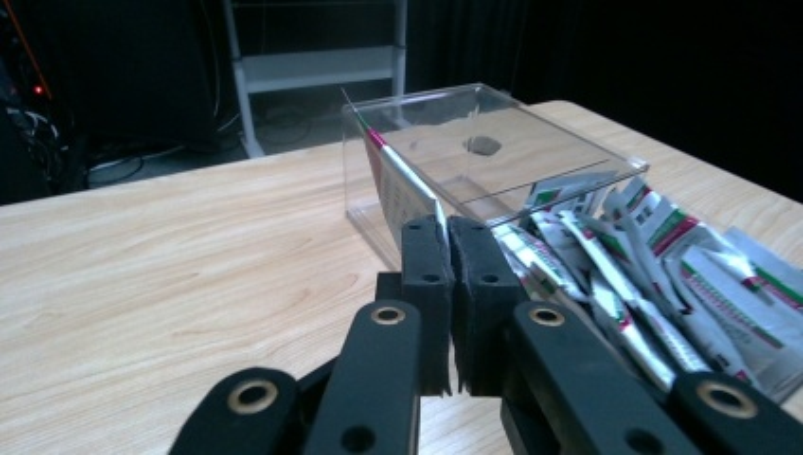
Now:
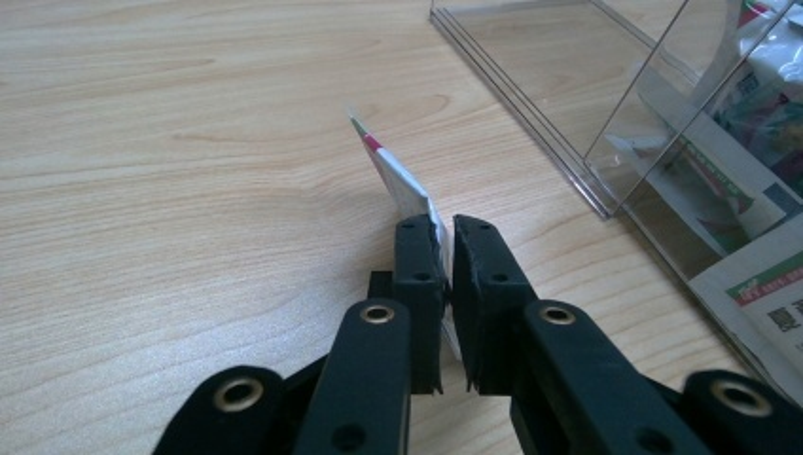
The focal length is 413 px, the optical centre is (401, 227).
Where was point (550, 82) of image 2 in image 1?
hidden
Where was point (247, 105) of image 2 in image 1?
[221, 303]
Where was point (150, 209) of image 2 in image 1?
[160, 389]
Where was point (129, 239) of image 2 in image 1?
[147, 412]
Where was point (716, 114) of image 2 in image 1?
hidden
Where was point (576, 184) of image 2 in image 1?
hidden
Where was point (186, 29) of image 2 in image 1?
[179, 252]
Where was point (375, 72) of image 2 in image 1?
[308, 264]
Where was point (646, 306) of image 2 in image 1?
[482, 406]
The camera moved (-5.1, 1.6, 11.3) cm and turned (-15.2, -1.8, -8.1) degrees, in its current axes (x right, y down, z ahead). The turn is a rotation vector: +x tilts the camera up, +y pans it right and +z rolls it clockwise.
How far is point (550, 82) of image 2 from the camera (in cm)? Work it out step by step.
In image 1: hidden, so can't triangulate
Estimated depth ≈ 25.2 cm
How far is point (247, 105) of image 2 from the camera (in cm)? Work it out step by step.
In image 1: (221, 303)
Lens distortion: small
With the camera's turn undone = (221, 303) rotated by (15.2, 1.8, 8.1) degrees = (236, 168)
Shift in y = 168 - 105 = 63 px
Pixels from centre = 168 - 227 = -59 px
Depth = (focal length · move down - pixels from centre · move ahead) / shift = (413 · 1.6 - (-59) · 11.3) / 63 = (660.8 - (-666.7)) / 63 = 1327.5 / 63 = 21.1 cm
